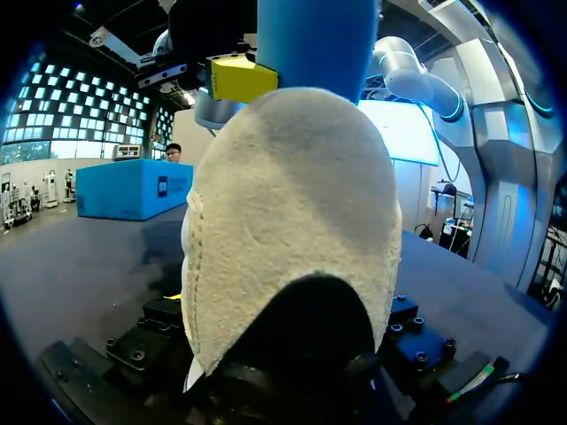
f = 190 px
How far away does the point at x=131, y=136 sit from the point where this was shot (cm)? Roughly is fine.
398 centimetres.

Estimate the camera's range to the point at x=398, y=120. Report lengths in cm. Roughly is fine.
146 centimetres.

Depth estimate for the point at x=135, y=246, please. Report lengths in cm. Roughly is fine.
21 centimetres.

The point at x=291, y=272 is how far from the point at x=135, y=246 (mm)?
280 millimetres.

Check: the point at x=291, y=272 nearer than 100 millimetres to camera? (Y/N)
Y.

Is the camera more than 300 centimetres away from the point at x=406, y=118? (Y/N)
N.

